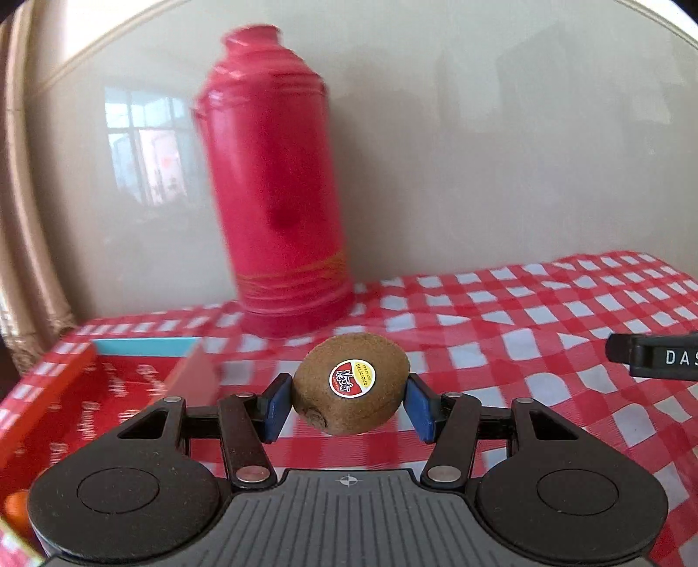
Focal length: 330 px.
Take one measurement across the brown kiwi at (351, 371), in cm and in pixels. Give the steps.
Physical span ≈ 4.5 cm
Edges: (336, 435), (361, 333)
Span in the image = √((361 − 336)² + (435 − 333)²) = 105 px
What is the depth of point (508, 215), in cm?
44.4
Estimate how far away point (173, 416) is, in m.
0.080
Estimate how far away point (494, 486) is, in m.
0.053
